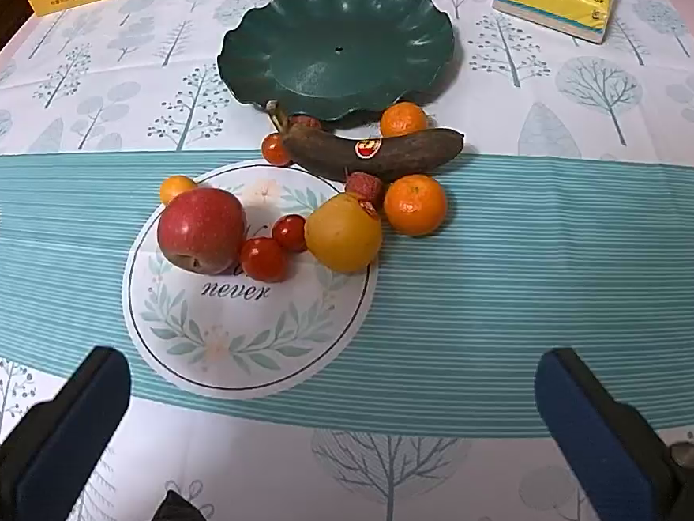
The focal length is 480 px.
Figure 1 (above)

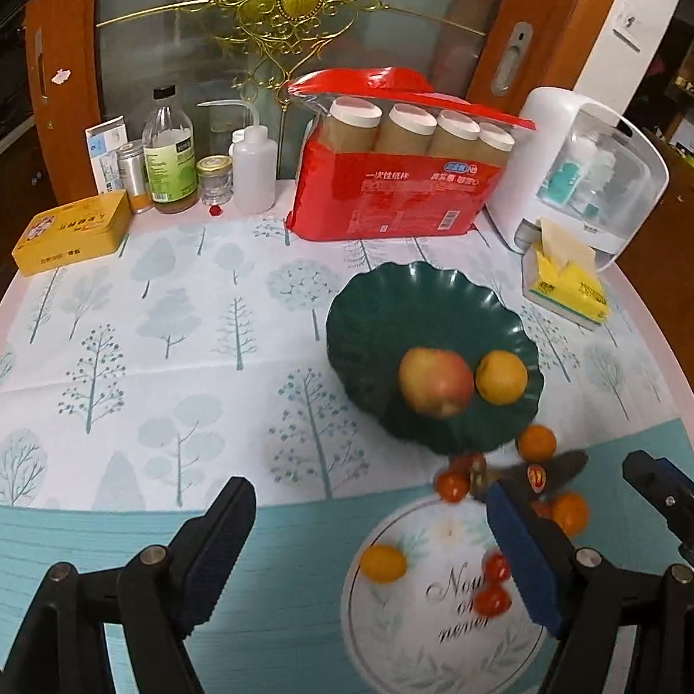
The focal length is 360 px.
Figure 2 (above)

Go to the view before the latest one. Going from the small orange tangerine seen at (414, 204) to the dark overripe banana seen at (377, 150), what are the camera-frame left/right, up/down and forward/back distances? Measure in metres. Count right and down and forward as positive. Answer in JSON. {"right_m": -0.023, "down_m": -0.041, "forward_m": 0.030}
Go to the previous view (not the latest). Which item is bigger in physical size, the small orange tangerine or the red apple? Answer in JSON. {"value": "red apple"}
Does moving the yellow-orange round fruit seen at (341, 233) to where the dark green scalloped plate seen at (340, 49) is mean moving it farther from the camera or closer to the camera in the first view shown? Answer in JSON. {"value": "farther"}
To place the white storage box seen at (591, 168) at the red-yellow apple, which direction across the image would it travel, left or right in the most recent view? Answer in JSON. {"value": "left"}
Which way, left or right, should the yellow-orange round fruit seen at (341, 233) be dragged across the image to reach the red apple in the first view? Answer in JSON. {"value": "left"}
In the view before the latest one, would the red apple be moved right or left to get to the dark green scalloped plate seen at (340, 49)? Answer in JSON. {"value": "right"}
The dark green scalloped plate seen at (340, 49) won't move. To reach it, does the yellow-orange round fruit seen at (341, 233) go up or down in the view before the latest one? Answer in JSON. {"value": "up"}
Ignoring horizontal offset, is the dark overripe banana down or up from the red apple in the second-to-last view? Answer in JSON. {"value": "up"}
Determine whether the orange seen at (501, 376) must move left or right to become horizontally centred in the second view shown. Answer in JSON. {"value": "left"}
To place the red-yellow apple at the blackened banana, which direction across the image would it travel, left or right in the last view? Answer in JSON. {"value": "right"}
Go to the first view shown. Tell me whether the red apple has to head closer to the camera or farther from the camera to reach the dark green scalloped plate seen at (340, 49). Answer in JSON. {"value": "farther"}
